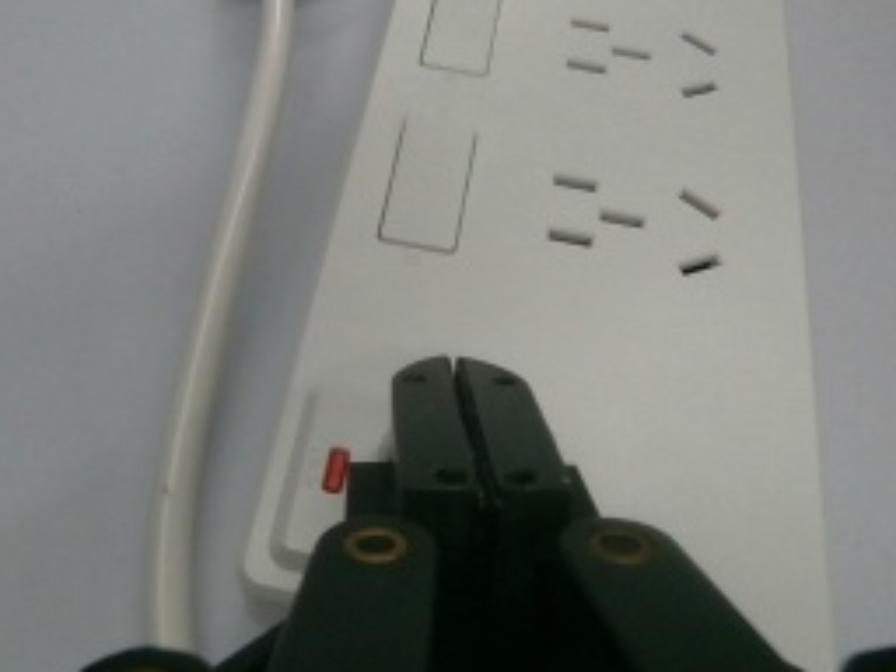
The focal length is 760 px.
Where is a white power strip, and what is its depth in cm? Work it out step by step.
Location: (568, 243)
Opposite edges: (328, 252), (803, 319)
Apparent size = √((803 − 328)² + (319 − 252)²) = 480 px
Physical size ≈ 8.1 cm
Distance from the camera = focal length × physical size ÷ apparent size = 760 × 8.1 ÷ 480 = 12.8 cm
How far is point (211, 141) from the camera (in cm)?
17.0
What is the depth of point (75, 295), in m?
0.150
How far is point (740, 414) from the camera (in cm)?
11.9
